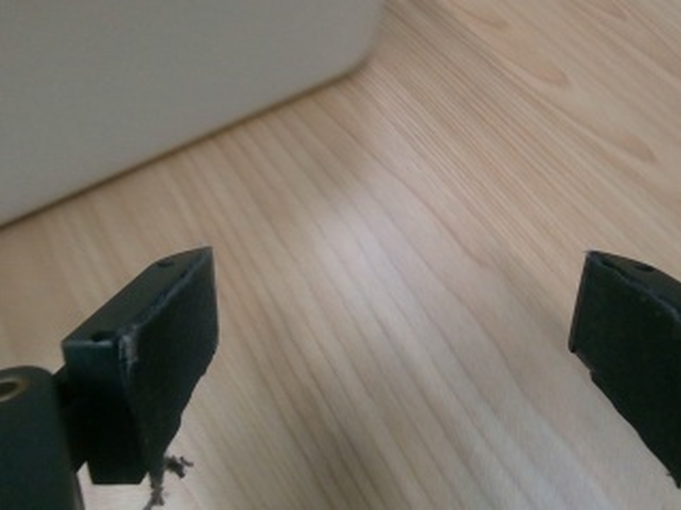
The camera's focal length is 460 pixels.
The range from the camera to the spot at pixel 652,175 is 18 centimetres.
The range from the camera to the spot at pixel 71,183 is 15 centimetres.
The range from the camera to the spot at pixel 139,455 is 7 centimetres.
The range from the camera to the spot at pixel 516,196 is 17 centimetres.
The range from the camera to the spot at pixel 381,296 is 15 centimetres.
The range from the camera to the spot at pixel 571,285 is 16 centimetres.
